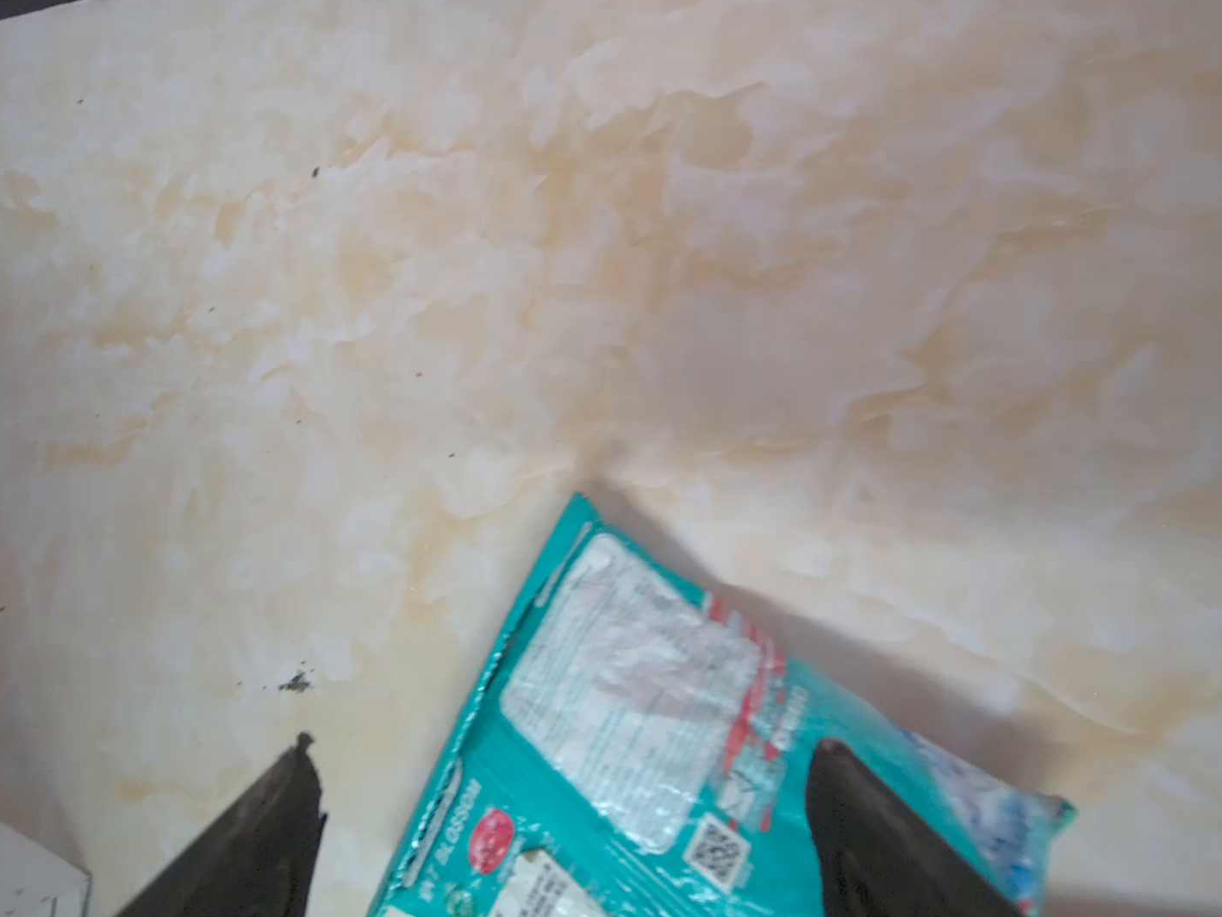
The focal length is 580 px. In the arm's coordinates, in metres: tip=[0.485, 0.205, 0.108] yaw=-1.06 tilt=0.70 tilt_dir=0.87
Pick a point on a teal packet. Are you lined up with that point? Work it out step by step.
Teal packet: at (609, 853)
Going straight down, the gripper lands at: (625, 685)
Error right in the picture ≈ -0.005 m
Error up in the picture ≈ -0.039 m
Picture right, in the arm's axes = (cos(yaw), sin(yaw)) = (cos(-1.06), sin(-1.06)) = (0.489, -0.872)
Picture up, in the arm's axes = (-sin(yaw), cos(yaw)) = (0.872, 0.489)
Move = error right × picture right + error up × picture up = -0.005 × (0.489, -0.872) + (-0.039) × (0.872, 0.489) = (-0.036, -0.015) m
Goal = tip + move = (0.485, 0.205) + (-0.036, -0.015) = (0.449, 0.190) m
Distance to move = √((-0.036)² + (-0.015)²) = 0.039 m
Lined up (within 0.02 m)? 0.039 ≥ 0.02, so no
